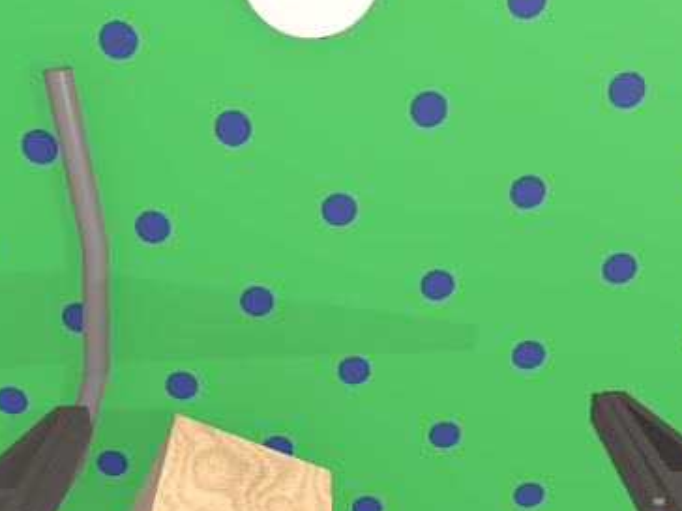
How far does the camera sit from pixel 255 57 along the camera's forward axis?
0.126 meters

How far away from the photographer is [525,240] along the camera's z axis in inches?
5.56

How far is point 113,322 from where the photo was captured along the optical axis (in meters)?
0.145

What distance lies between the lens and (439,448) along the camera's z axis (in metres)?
0.159

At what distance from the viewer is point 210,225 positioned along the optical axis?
13.8 centimetres

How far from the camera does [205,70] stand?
0.127 metres

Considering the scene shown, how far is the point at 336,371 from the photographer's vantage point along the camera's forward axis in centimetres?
15.1

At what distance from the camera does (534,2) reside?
12.4cm

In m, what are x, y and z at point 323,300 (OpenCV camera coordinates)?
(-0.003, 0.008, 0.145)

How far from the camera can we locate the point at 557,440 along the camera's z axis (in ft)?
0.522
